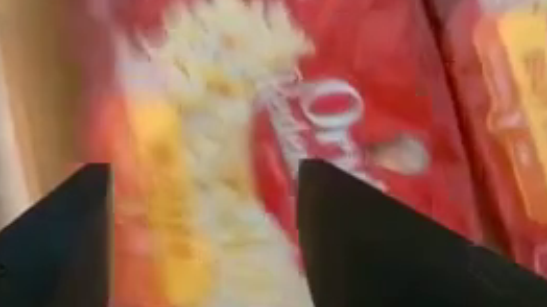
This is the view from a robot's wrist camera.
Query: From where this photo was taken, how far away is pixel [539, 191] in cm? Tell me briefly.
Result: Roughly 21.5 cm.
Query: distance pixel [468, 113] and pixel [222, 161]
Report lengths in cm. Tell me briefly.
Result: About 7.5 cm, straight-line.
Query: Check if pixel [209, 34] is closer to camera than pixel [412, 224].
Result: no
